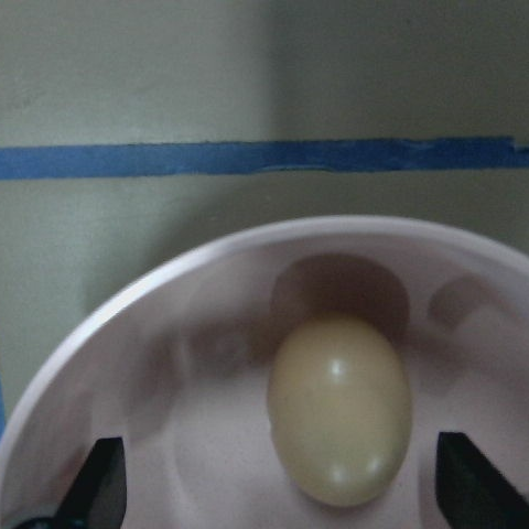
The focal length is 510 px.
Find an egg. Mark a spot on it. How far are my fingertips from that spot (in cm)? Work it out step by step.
Where the fingertips would meet: at (276, 449), depth: about 16.0 cm
Egg: at (339, 402), depth: about 13.8 cm
Forward = object depth - fingertip depth = 13.8 - 16.0 = -2.2 cm
Right of the fingertips: about 1.6 cm
Down from the fingertips: about -2.1 cm
Total distance = sqrt(forward^2 + right^2 + down^2) = sqrt((-2.2)^2 + 1.6^2 + (-2.1)^2) = 3.4 cm
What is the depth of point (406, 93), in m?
0.156
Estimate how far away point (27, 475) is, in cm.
12.3
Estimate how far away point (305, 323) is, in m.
0.156
